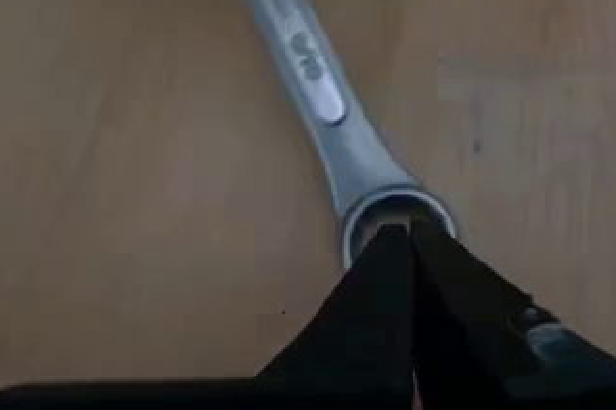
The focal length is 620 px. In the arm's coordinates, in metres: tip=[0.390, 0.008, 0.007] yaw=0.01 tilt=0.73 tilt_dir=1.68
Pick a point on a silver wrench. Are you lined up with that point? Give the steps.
Silver wrench: at (289, 22)
Where the gripper would land, going straight down: (408, 263)
Gap right in the picture ≈ -0.024 m
Gap up in the picture ≈ 0.052 m
Picture right, in the arm's axes = (cos(yaw), sin(yaw)) = (cos(0.01), sin(0.01)) = (1.000, 0.010)
Picture up, in the arm's axes = (-sin(yaw), cos(yaw)) = (-0.010, 1.000)
Move = gap right × picture right + gap up × picture up = -0.024 × (1.000, 0.010) + 0.052 × (-0.010, 1.000) = (-0.025, 0.052) m
Goal = tip + move = (0.390, 0.008) + (-0.025, 0.052) = (0.365, 0.060) m
Length of the move = √((-0.025)² + 0.052²) = 0.058 m
Lined up (within 0.02 m)? 0.058 ≥ 0.02, so no
